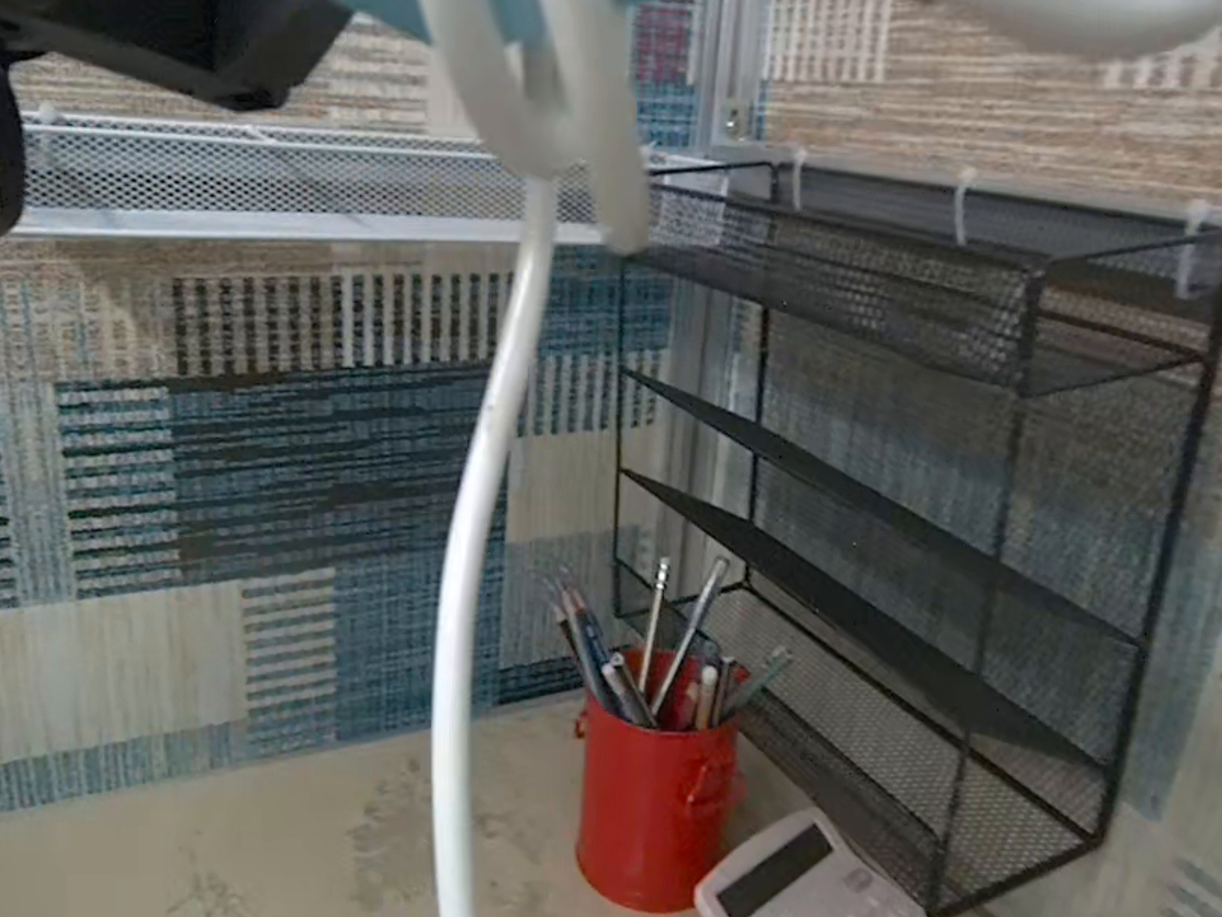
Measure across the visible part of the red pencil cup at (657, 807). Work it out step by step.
Actual size ~ 8.7 cm
Edge pixels: (583, 807), (732, 807)
Size in pixels = 732 - 583 = 149 px
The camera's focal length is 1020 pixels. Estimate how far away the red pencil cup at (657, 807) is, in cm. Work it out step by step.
Depth = focal length * actual size / size in pixels = 1020 * 8.7 / 149 = 59.6 cm
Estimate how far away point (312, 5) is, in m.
0.194
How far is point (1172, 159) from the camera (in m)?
0.489
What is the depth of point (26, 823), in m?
0.649
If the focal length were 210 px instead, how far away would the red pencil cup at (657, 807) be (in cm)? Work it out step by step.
Depth = focal length * actual size / size in pixels = 210 * 8.7 / 149 = 12.3 cm
